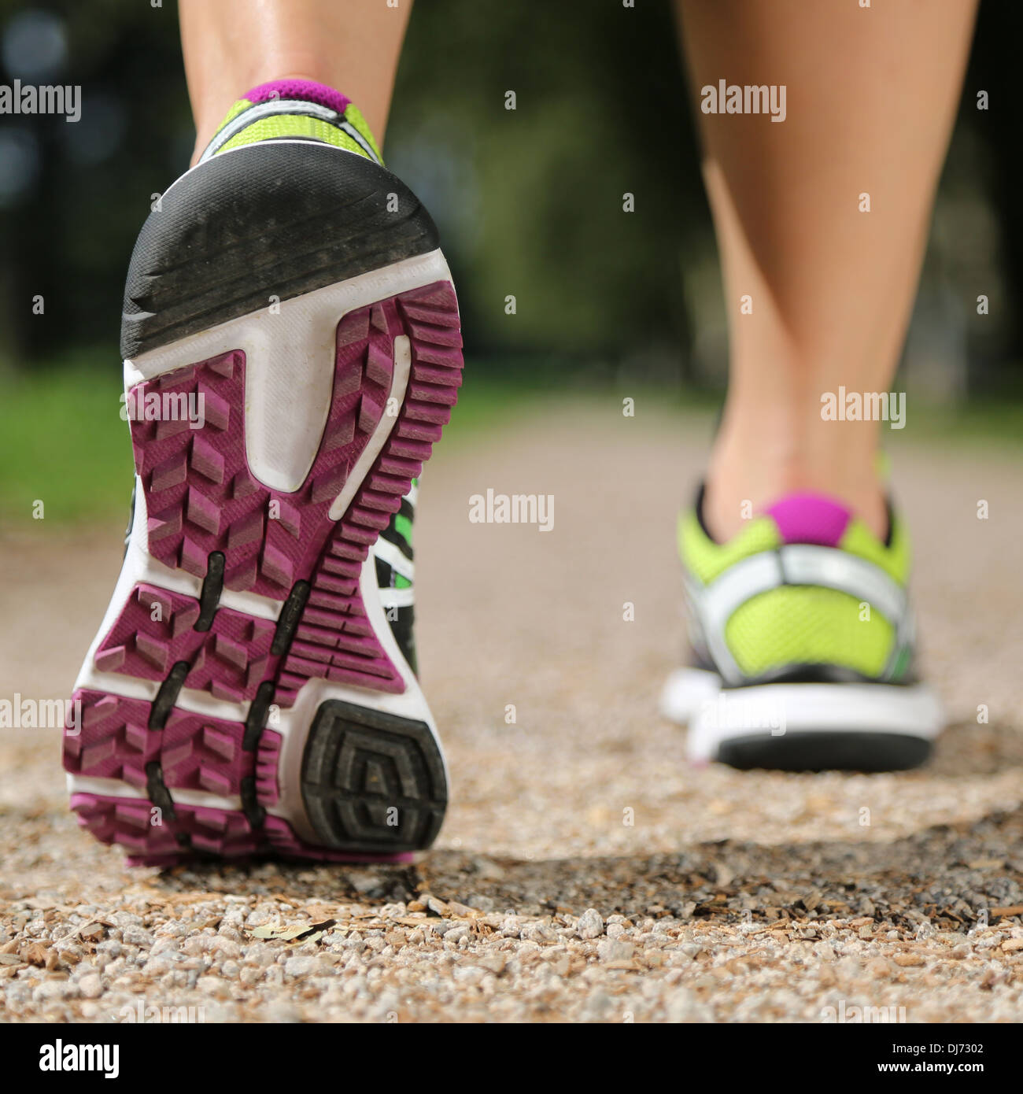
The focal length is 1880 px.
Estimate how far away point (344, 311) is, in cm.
51.7
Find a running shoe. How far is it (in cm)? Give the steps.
Pixel: (271, 507)
Edges: (244, 851), (310, 86)
Size in pixels = √((310 − 244)² + (851 − 86)²) = 768 px
Physical size ≈ 21.7 cm
Distance from the camera = focal length × physical size ÷ size in pixels = 1880 × 21.7 ÷ 768 = 53.1 cm
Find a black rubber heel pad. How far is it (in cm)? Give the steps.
Pixel: (263, 235)
Edges: (125, 288), (405, 185)
Size in pixels = √((405 − 125)² + (288 − 185)²) = 298 px
Physical size ≈ 8.1 cm
Distance from the camera = focal length × physical size ÷ size in pixels = 1880 × 8.1 ÷ 298 = 51.1 cm
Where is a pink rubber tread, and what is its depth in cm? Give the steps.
Pixel: (265, 567)
Edges: (134, 860), (383, 300)
Size in pixels = √((383 − 134)² + (860 − 300)²) = 613 px
Physical size ≈ 17.4 cm
Distance from the camera = focal length × physical size ÷ size in pixels = 1880 × 17.4 ÷ 613 = 53.4 cm
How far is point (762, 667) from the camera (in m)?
0.697
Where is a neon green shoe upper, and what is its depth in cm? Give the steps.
Pixel: (799, 595)
Edges: (687, 582), (908, 608)
Size in pixels = √((908 − 687)² + (608 − 582)²) = 223 px
Physical size ≈ 8.3 cm
Distance from the camera = focal length × physical size ÷ size in pixels = 1880 × 8.3 ÷ 223 = 70.0 cm
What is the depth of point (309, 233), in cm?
51.3
